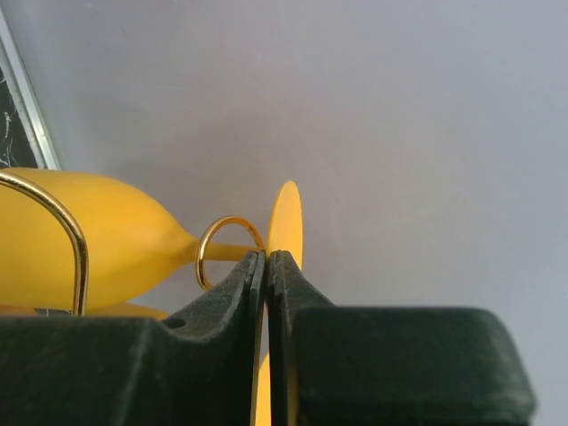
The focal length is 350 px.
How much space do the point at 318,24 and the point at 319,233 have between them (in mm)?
152

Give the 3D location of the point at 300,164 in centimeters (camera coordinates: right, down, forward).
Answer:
(1.3, -3.8, 27.5)

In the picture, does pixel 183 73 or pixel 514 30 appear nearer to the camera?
pixel 514 30

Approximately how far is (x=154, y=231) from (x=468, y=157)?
0.189 m

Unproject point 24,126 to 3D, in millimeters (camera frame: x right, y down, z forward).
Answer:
(-288, -97, 389)

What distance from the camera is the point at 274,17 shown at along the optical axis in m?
0.251

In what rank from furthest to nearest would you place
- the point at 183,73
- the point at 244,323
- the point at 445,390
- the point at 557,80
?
the point at 183,73 > the point at 557,80 > the point at 244,323 > the point at 445,390

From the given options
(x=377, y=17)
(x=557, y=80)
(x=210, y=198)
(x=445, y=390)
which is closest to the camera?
(x=445, y=390)

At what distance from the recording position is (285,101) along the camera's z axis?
0.266 meters

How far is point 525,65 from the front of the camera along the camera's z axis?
0.619ft

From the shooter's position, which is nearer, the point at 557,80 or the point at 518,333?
the point at 557,80

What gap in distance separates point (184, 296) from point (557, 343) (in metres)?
0.345

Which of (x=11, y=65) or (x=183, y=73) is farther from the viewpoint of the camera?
(x=11, y=65)

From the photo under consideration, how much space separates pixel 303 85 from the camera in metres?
0.255

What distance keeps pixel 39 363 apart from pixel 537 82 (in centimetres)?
23.9

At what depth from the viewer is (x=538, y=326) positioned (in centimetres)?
22.5

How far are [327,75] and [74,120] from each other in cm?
31.7

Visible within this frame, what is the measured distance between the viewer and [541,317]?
222mm

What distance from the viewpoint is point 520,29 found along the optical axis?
0.186 meters

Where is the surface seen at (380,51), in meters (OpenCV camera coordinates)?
(0.061, -0.102, 0.223)

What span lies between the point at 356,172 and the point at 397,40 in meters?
0.088

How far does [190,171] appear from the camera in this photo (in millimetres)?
337

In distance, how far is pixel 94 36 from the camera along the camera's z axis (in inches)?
13.68
